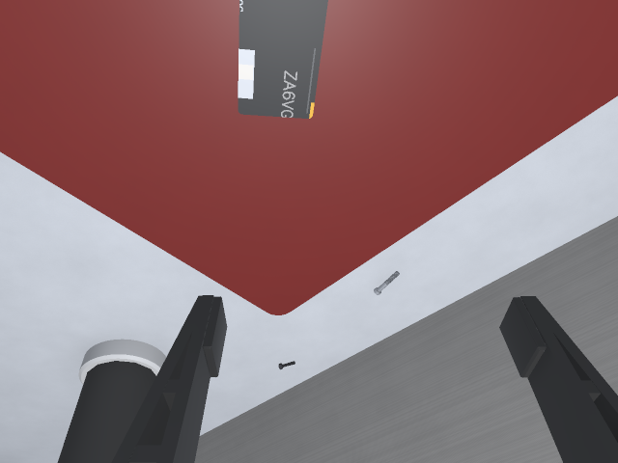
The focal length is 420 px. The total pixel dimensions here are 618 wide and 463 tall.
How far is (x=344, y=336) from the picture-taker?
19.40 inches

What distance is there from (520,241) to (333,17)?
0.289 meters

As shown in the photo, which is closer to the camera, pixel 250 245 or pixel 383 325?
pixel 250 245

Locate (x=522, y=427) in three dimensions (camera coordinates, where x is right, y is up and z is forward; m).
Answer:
(0.264, -0.243, 0.523)

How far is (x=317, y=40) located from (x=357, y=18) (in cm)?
2.9

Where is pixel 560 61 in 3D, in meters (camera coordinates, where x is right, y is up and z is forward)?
(0.180, 0.122, 0.303)

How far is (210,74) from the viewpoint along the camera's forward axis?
0.928ft

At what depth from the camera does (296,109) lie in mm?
304

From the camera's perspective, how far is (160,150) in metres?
0.315

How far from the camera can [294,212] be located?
36.6 centimetres

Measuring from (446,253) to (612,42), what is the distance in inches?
8.36

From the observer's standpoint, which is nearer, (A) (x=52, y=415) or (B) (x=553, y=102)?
(B) (x=553, y=102)

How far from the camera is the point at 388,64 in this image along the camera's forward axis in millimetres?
291

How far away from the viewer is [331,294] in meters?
0.443

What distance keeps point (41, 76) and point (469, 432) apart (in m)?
0.602

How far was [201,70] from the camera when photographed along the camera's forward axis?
0.281 meters

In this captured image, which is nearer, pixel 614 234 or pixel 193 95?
pixel 193 95
